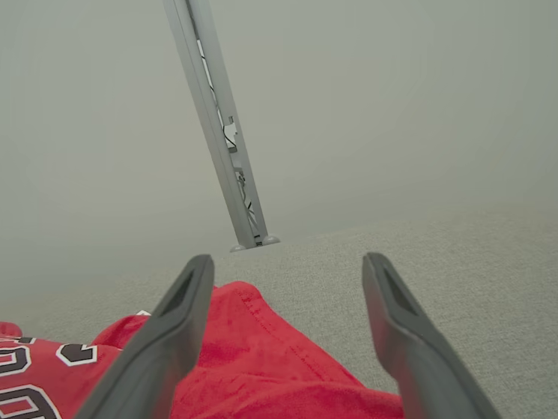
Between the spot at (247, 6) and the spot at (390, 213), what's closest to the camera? The spot at (247, 6)
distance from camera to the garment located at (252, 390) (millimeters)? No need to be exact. About 210 mm
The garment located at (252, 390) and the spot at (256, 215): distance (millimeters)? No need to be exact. About 565 mm
